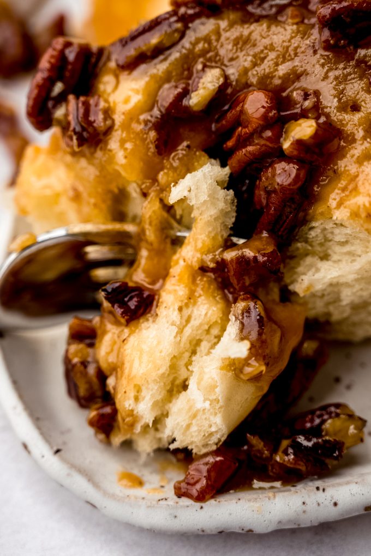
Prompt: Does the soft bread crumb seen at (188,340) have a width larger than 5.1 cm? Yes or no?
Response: No.

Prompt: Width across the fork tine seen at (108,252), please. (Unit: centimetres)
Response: 0.3

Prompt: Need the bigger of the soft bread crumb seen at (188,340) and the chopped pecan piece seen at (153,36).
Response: soft bread crumb

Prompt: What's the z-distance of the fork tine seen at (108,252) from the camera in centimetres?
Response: 17.9

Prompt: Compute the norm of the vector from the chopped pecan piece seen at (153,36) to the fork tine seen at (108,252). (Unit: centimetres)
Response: 4.5

